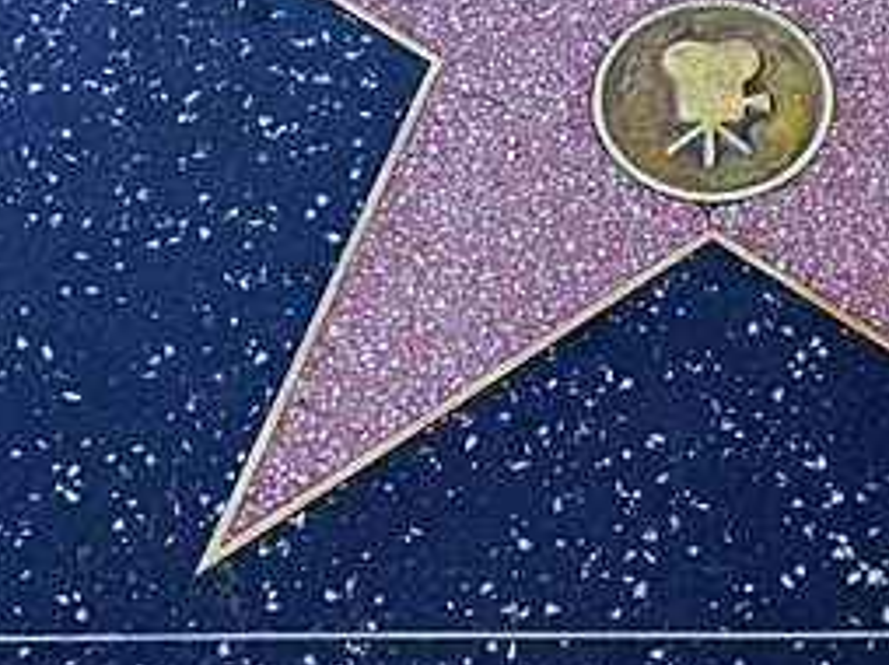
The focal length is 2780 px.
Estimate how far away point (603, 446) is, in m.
1.674
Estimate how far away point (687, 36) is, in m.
1.794
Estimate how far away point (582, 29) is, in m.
1.798
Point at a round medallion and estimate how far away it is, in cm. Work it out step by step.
Pixel: (712, 99)
Edge pixels: (593, 99), (834, 99)
Apparent size = 834 - 593 = 241 px
Actual size ~ 15.4 cm
Depth = focal length * actual size / apparent size = 2780 * 15.4 / 241 = 177.6 cm
